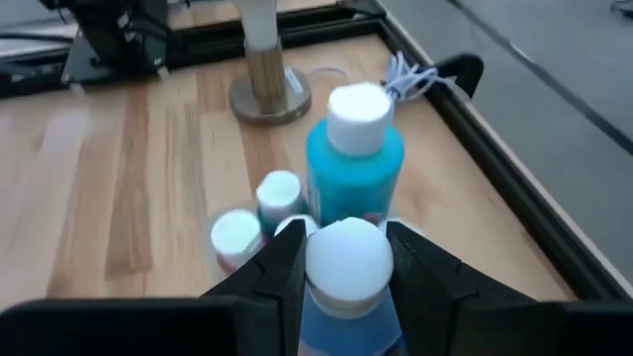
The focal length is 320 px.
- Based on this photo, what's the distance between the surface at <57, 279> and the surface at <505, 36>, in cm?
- 244.9 cm
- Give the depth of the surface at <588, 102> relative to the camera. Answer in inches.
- 63.8 in
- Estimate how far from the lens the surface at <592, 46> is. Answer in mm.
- 1922 mm
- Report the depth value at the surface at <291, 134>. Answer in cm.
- 36.0 cm
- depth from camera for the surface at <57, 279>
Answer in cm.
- 26.5 cm
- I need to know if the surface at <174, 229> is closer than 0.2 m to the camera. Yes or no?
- no
